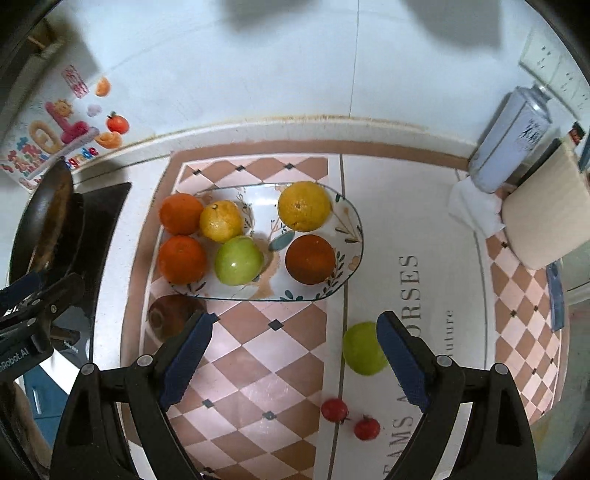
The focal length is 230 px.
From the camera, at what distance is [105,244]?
1.058ft

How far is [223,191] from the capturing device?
30.6 cm

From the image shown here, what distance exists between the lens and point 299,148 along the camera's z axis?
1.163 feet

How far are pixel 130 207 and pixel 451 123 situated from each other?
609mm

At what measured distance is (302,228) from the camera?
25.9 centimetres

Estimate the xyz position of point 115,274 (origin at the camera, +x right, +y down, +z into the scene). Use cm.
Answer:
(-30.8, 4.2, 30.4)

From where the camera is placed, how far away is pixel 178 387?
0.07 meters

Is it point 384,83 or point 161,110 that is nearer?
point 384,83

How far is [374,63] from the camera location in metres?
0.21

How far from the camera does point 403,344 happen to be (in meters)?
0.08

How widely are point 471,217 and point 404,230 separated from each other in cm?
13.3

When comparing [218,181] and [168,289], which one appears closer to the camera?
[168,289]

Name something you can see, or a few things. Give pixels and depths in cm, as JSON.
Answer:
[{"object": "dark orange", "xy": [311, 259], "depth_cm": 22.6}, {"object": "plate", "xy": [354, 229], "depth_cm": 27.1}, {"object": "brown apple", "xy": [173, 312], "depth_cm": 22.4}, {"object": "lemon", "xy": [221, 220], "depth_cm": 25.3}, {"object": "mat", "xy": [280, 354], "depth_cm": 24.9}, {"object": "loose green apple", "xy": [363, 349], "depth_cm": 20.2}]

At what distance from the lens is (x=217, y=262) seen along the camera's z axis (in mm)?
244

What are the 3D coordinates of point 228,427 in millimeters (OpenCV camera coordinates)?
(-84, 225, 217)

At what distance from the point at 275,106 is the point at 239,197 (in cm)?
16.0

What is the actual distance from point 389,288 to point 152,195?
418mm
